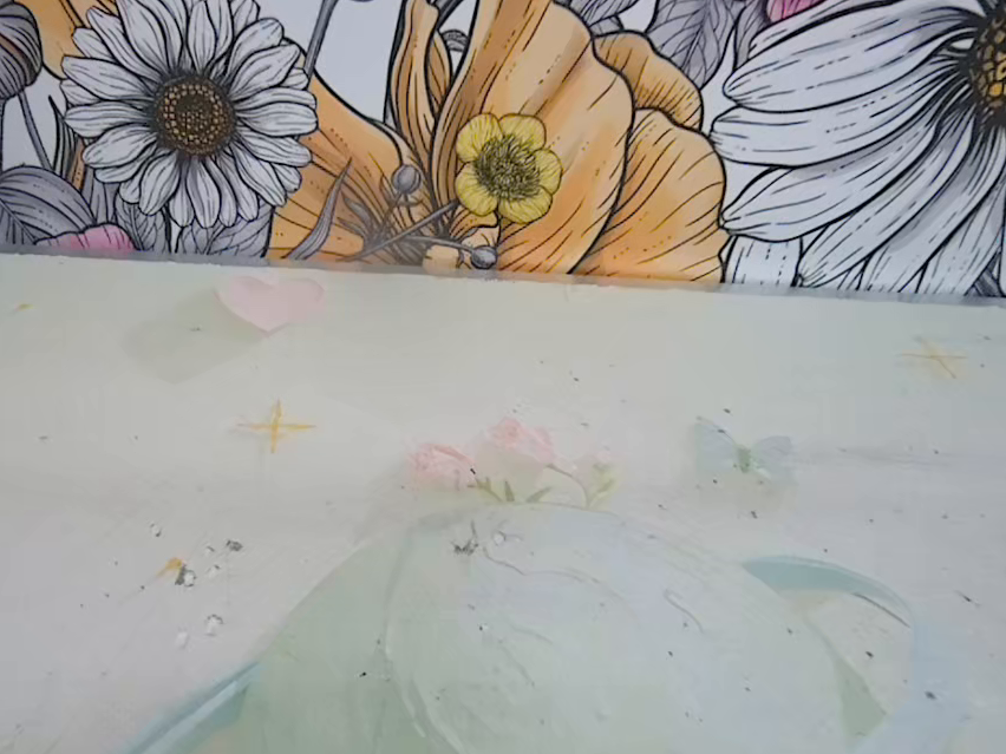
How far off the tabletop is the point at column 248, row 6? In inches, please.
4.2in
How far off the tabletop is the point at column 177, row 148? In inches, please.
1.5in
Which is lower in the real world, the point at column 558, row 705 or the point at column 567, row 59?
the point at column 558, row 705
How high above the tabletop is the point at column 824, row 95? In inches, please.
3.4in
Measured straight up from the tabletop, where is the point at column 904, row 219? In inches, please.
1.1in
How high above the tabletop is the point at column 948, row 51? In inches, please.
4.4in
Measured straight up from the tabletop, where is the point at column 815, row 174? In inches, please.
1.9in
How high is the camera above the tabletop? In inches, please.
8.1in
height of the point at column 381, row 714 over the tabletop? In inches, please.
0.0in
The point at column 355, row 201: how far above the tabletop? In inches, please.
0.7in
